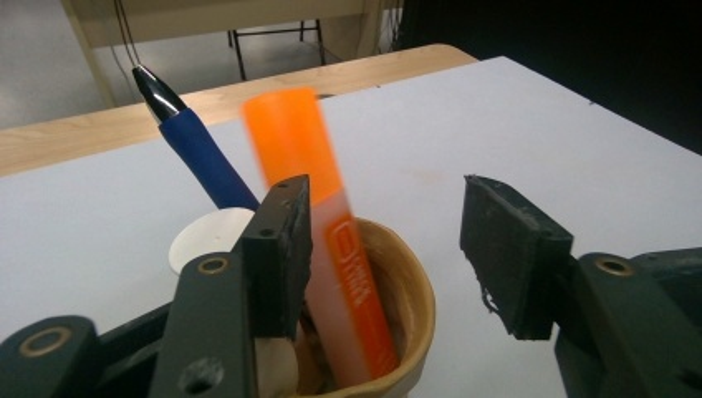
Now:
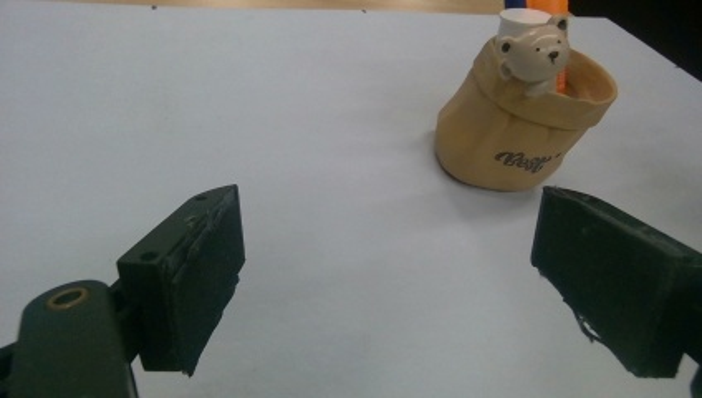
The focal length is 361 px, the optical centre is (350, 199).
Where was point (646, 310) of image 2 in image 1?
on the gripper
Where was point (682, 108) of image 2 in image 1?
[607, 166]
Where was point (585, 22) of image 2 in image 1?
[478, 68]
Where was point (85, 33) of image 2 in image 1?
out of view
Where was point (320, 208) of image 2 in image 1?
out of view
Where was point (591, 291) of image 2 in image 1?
on the gripper
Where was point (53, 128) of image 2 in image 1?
out of view
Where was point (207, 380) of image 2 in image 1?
out of view
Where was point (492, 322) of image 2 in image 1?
out of view
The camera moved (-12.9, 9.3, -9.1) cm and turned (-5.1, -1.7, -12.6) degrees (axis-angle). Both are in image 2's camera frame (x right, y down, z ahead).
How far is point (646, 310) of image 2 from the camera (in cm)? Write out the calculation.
Same point in image 1: it moves with the camera, so can't triangulate
Estimated depth: about 6.6 cm
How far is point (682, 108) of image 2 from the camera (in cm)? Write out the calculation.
Same point in image 1: (607, 166)
Lens distortion: small
With the camera's turn undone = (607, 166) rotated by (5.1, 1.7, 12.6) degrees = (629, 192)
Shift in y = 192 - 108 = 84 px
Pixels from centre = 192 - 199 = -7 px
Depth = (focal length * move down - pixels from centre * move ahead) / shift = (361 * 9.3 - (-7) * (-9.1)) / 84 = (3357.3 - 63.7) / 84 = 3293.6 / 84 = 39.2 cm
